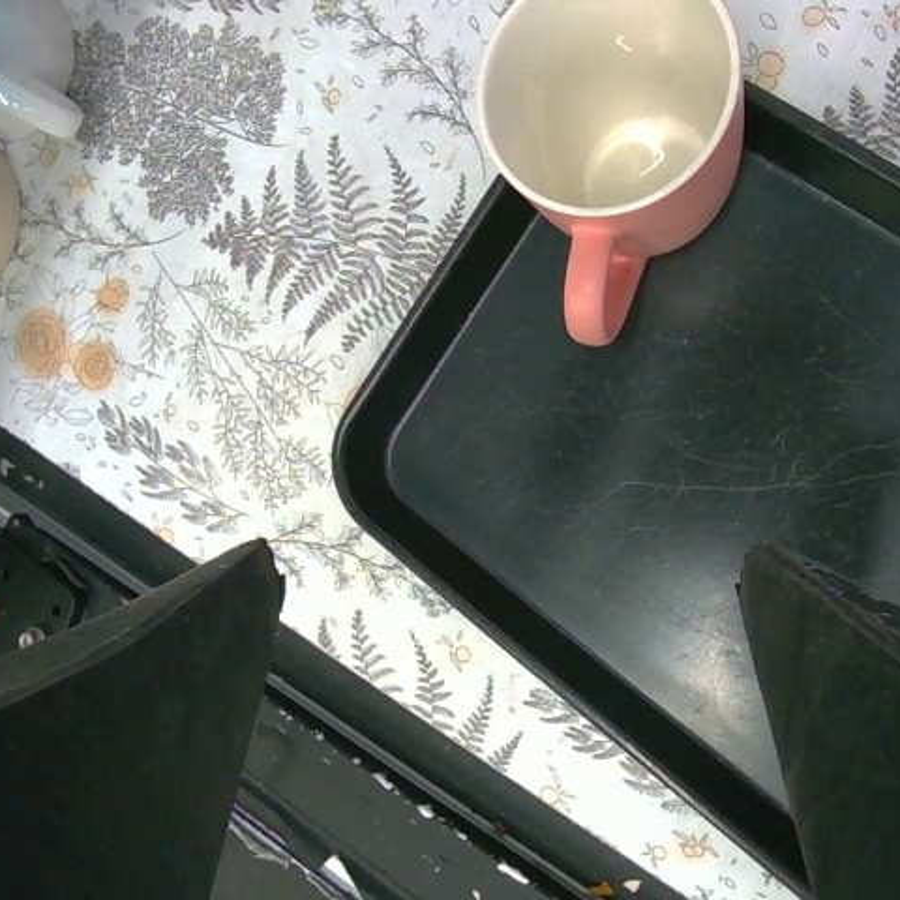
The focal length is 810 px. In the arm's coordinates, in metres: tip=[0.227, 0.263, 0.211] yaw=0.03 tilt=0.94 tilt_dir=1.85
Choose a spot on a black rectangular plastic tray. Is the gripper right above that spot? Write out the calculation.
Black rectangular plastic tray: pixel (876, 392)
Where the gripper would land: (669, 511)
Error right in the image ≈ 0.082 m
Error up in the image ≈ 0.048 m
Image right, in the arm's axes = (cos(yaw), sin(yaw)) = (cos(0.03), sin(0.03)) = (1.000, 0.030)
Image up, in the arm's axes = (-sin(yaw), cos(yaw)) = (-0.030, 1.000)
Move = error right * image right + error up * image up = 0.082 * (1.000, 0.030) + 0.048 * (-0.030, 1.000) = (0.081, 0.050) m
Target = tip + move = (0.227, 0.263) + (0.081, 0.050) = (0.308, 0.313) m
Distance to move = sqrt(0.081^2 + 0.050^2) = 0.095 m
Lined up (within 0.02 m)? 0.095 >= 0.02, so no
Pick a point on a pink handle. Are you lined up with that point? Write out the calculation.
Pink handle: pixel (606, 270)
Where the gripper would land: (669, 511)
Error right in the image ≈ -0.006 m
Error up in the image ≈ 0.081 m
Image right, in the arm's axes = (cos(yaw), sin(yaw)) = (cos(0.03), sin(0.03)) = (1.000, 0.030)
Image up, in the arm's axes = (-sin(yaw), cos(yaw)) = (-0.030, 1.000)
Move = error right * image right + error up * image up = -0.006 * (1.000, 0.030) + 0.081 * (-0.030, 1.000) = (-0.008, 0.081) m
Target = tip + move = (0.227, 0.263) + (-0.008, 0.081) = (0.219, 0.344) m
Distance to move = sqrt((-0.008)^2 + 0.081^2) = 0.081 m
Lined up (within 0.02 m)? 0.081 >= 0.02, so no
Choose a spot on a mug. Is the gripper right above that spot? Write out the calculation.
Mug: pixel (612, 79)
Where the gripper would land: (669, 511)
Error right in the image ≈ -0.012 m
Error up in the image ≈ 0.165 m
Image right, in the arm's axes = (cos(yaw), sin(yaw)) = (cos(0.03), sin(0.03)) = (1.000, 0.030)
Image up, in the arm's axes = (-sin(yaw), cos(yaw)) = (-0.030, 1.000)
Move = error right * image right + error up * image up = -0.012 * (1.000, 0.030) + 0.165 * (-0.030, 1.000) = (-0.017, 0.165) m
Target = tip + move = (0.227, 0.263) + (-0.017, 0.165) = (0.210, 0.428) m
Distance to move = sqrt((-0.017)^2 + 0.165^2) = 0.166 m
Lined up (within 0.02 m)? 0.166 >= 0.02, so no
